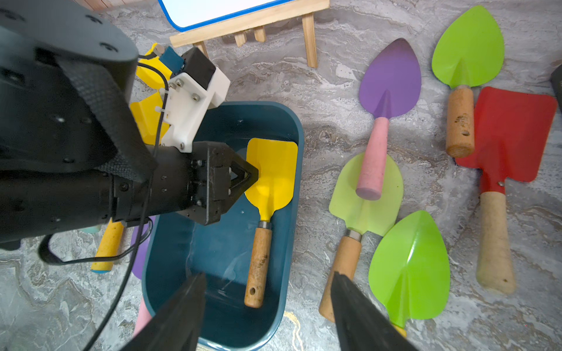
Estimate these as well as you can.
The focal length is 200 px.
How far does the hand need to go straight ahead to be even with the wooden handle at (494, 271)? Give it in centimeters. ~5.3 centimeters.
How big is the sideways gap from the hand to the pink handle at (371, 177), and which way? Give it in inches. 4.3 inches right.
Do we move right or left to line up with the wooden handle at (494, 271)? Right.
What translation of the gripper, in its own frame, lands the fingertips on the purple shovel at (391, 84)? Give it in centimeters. 16.4 centimeters right, 6.9 centimeters up and 22.9 centimeters forward.
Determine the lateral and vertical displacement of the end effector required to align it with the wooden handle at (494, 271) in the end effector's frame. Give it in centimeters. 18.9 centimeters right and 5.5 centimeters down.
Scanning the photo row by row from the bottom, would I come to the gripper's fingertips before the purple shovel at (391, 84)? Yep.
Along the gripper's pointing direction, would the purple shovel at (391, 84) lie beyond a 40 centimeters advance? Nope.
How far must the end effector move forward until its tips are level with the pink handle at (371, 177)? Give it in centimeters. ~12.8 centimeters.
